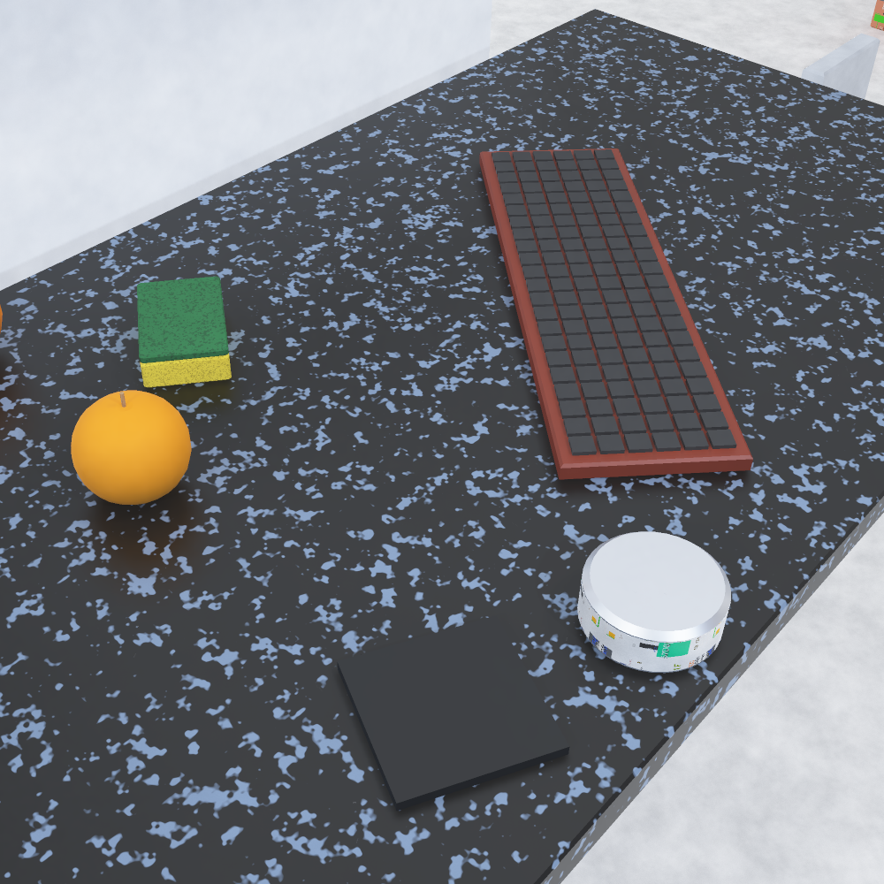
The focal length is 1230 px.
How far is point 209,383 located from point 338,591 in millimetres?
225

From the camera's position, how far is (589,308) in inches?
37.02

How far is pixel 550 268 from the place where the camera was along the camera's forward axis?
0.98m

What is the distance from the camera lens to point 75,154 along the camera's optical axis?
45.80 inches

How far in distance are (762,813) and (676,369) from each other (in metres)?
0.89

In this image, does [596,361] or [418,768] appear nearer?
[418,768]

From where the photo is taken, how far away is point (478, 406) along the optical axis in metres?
0.87

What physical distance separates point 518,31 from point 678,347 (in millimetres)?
2731

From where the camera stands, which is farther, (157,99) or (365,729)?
(157,99)

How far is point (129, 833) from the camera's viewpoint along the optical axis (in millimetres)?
613

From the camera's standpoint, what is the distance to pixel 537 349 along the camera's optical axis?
903 millimetres

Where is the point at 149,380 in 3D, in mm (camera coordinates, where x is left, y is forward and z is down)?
(207, 874, -44)

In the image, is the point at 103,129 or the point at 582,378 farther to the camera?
the point at 103,129

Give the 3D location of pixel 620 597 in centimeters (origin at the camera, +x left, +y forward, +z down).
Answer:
(-10.0, 69.3, 8.7)

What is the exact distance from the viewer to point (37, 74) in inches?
43.05

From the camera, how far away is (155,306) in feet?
2.98

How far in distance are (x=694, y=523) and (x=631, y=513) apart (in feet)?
0.13
